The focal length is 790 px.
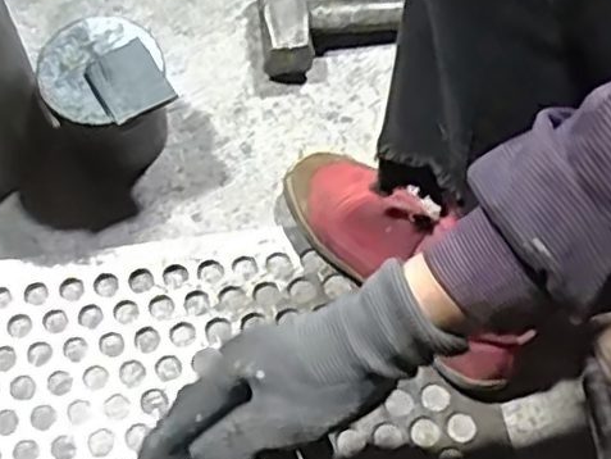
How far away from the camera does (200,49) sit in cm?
67.8

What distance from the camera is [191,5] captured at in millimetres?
695

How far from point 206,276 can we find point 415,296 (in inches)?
10.29

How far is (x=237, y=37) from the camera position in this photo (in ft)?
2.259

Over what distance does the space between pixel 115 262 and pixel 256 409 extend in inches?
9.98

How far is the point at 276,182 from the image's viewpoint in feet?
2.085

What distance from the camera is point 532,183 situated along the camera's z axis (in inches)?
13.55

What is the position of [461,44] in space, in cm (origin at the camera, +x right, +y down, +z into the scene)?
(7.7, -9.2, 40.2)

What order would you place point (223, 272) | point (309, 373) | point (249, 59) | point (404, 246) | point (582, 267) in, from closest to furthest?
point (582, 267), point (309, 373), point (404, 246), point (223, 272), point (249, 59)

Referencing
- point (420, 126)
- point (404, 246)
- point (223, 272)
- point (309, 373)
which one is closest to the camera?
point (309, 373)

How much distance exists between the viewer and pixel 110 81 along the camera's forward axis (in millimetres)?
560

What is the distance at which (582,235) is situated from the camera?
1.086 feet

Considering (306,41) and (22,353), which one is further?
(306,41)

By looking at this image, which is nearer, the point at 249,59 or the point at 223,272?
the point at 223,272

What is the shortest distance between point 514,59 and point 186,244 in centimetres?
30.2

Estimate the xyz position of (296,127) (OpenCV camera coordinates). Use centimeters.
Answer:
(-0.8, -8.4, 65.7)

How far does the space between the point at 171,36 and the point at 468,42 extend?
345 millimetres

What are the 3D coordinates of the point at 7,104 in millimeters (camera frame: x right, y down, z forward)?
(-209, -88, 540)

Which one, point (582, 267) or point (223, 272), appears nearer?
point (582, 267)

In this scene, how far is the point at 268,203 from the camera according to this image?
628mm

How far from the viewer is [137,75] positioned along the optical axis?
1.830 ft

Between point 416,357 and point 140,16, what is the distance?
0.438 metres
